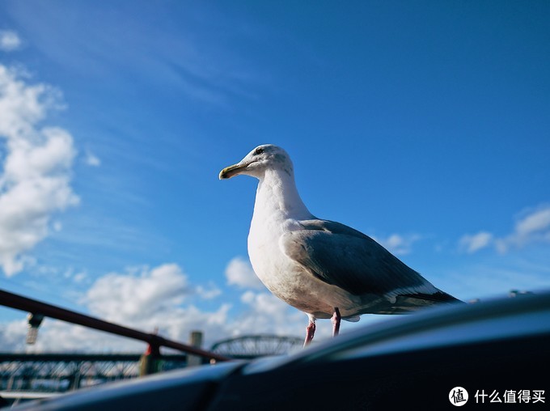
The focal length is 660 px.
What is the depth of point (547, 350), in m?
0.637
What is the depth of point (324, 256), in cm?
125.0
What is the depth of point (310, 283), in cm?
122.9
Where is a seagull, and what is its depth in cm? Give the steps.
Position in the image: (321, 253)
Opposite edges: (222, 171), (408, 311)
Apparent size = sqrt((408 - 222)^2 + (311 - 171)^2) = 233 px
Actual size ≈ 46.0 cm
Distance = focal length * actual size / apparent size = 660 * 46.0 / 233 = 130.3 cm
